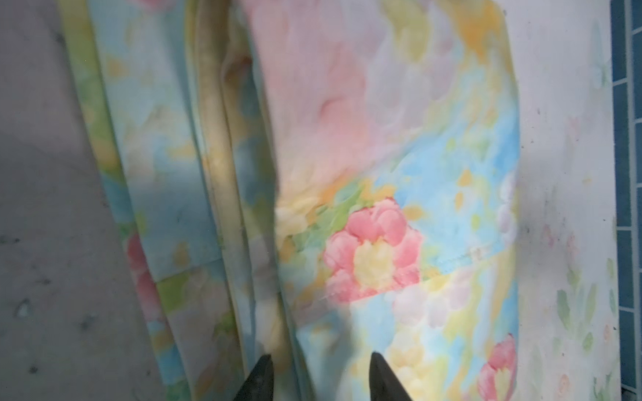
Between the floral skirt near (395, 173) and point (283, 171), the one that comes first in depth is point (283, 171).
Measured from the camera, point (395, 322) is 10.2 cm away.
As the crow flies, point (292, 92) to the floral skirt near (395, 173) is 4.9 cm.
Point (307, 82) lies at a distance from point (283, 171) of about 2.6 cm.
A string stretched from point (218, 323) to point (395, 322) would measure 7.2 cm.
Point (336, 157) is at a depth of 8.2 cm.
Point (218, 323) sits 9.1 cm from the camera.
